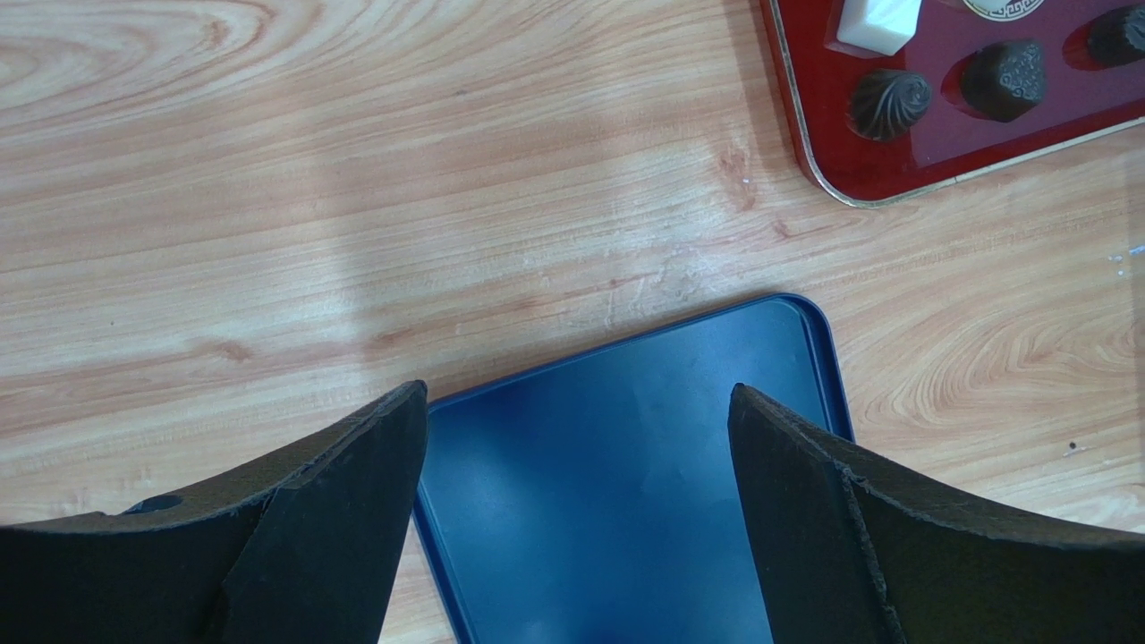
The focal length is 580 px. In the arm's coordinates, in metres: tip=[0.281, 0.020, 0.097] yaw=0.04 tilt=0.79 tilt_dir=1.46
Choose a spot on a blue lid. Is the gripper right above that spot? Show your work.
Blue lid: at (631, 483)
Where the gripper would land: (547, 353)
Error right in the image ≈ 0.037 m
Error up in the image ≈ -0.058 m
Image right, in the arm's axes = (cos(yaw), sin(yaw)) = (cos(0.04), sin(0.04)) = (0.999, 0.040)
Image up, in the arm's axes = (-sin(yaw), cos(yaw)) = (-0.040, 0.999)
Move = error right × image right + error up × image up = 0.037 × (0.999, 0.040) + (-0.058) × (-0.040, 0.999) = (0.039, -0.056) m
New position = tip + move = (0.281, 0.020) + (0.039, -0.056) = (0.320, -0.036) m
Distance to move = √(0.039² + (-0.056)²) = 0.068 m
Lined up (within 0.02 m)? 0.068 ≥ 0.02, so no
